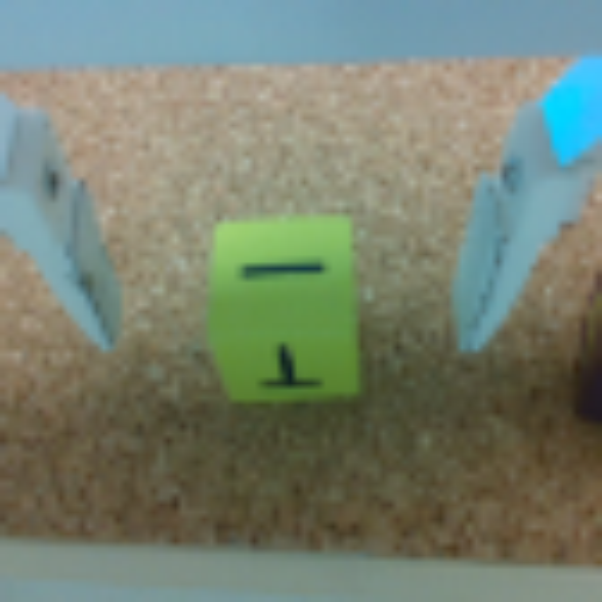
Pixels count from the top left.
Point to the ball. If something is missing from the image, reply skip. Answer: skip
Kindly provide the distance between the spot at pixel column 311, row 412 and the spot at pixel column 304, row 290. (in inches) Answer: 1.8 in
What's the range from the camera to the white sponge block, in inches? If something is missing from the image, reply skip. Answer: skip
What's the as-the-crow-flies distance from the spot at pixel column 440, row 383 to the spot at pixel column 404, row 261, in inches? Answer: 1.6 in
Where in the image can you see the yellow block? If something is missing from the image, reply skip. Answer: column 297, row 311
